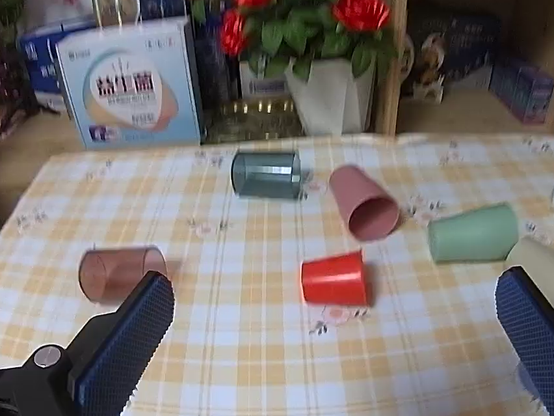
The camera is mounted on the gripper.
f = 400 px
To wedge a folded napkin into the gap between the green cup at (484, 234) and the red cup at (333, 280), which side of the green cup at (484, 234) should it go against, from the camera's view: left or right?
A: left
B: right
A: left
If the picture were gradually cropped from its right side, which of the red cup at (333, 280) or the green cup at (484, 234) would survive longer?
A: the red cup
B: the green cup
A: the red cup
